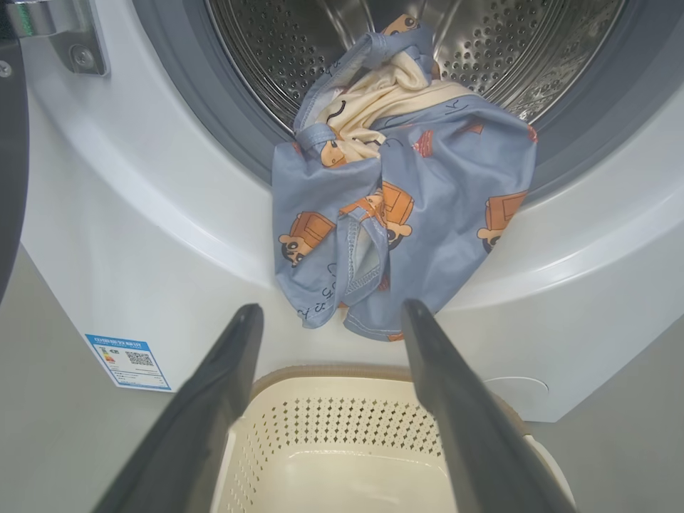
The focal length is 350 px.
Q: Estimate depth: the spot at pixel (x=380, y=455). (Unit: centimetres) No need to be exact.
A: 40
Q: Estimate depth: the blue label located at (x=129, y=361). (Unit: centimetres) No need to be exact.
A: 37
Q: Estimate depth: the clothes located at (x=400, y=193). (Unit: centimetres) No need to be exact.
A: 22
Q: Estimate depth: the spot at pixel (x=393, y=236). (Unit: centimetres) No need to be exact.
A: 22
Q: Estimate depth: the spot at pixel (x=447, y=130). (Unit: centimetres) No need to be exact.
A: 23
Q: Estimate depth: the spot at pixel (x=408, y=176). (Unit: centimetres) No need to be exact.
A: 22
